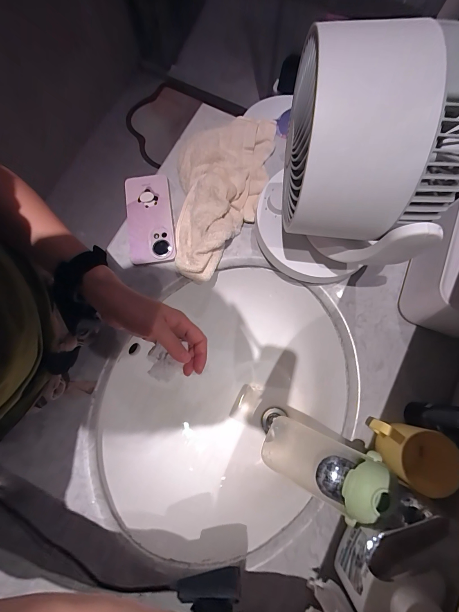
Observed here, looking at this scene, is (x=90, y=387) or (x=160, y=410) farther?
(x=160, y=410)

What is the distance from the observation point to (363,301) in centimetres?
48.9

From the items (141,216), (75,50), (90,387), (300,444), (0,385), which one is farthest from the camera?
(75,50)

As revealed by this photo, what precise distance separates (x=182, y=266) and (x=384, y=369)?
360 millimetres

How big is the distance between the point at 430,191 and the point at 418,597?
39.3cm

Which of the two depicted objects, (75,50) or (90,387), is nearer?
(90,387)

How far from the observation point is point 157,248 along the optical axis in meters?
0.493

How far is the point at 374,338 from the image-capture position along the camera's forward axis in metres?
0.472

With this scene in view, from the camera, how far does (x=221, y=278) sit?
1.796 ft

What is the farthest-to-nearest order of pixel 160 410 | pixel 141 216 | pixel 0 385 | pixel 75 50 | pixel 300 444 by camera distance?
pixel 75 50, pixel 160 410, pixel 141 216, pixel 300 444, pixel 0 385

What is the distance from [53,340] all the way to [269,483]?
0.438 meters

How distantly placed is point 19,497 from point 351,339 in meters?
0.545

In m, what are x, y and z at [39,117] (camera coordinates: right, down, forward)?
(-1.011, -1.004, 1.570)

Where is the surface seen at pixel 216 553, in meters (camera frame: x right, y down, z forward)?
(-0.019, 0.362, 0.432)

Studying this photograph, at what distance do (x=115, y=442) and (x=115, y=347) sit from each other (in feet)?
0.533

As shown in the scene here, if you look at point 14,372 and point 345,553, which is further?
point 345,553

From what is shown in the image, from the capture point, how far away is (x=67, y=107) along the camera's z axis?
1.519 meters

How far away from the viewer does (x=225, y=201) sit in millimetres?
472

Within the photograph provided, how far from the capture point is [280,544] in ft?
1.363

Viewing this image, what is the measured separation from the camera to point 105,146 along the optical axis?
1.589m

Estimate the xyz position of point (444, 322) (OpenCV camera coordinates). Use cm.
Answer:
(31.4, 2.4, 43.1)

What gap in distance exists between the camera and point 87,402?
1.487 ft

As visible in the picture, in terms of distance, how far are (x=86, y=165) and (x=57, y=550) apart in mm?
1788
